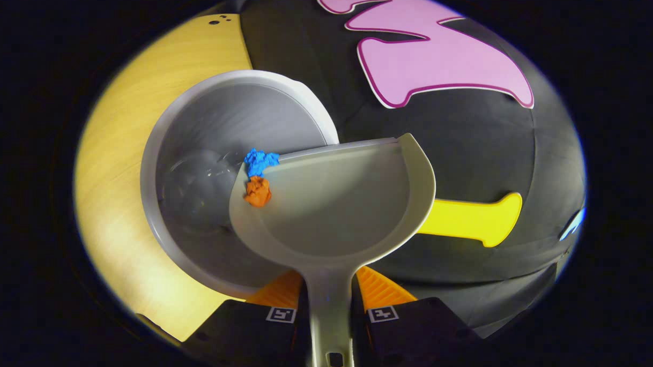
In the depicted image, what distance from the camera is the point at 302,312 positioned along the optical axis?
0.065m

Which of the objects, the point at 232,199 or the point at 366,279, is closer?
the point at 366,279

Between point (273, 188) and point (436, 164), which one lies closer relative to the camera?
point (273, 188)

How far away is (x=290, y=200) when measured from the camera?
177 millimetres

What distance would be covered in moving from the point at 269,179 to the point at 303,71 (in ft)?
0.920

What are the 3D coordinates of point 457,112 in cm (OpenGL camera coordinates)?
(23.2, 14.7, -21.4)

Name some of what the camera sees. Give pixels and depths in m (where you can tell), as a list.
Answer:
- blue paper ball (260, 159): 0.186 m
- dustpan (339, 207): 0.168 m
- white garbage bin (210, 127)

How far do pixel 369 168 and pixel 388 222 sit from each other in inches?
2.61

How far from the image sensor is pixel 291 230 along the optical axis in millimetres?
161

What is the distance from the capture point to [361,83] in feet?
0.846

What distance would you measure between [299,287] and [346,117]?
32.9 centimetres

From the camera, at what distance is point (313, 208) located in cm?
17.1

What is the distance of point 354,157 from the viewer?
183 millimetres

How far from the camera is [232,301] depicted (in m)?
0.060

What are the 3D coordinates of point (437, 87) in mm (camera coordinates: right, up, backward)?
(189, 192, -204)

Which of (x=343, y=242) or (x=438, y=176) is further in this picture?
(x=438, y=176)

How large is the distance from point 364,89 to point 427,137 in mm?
155

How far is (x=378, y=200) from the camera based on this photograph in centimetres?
16.2
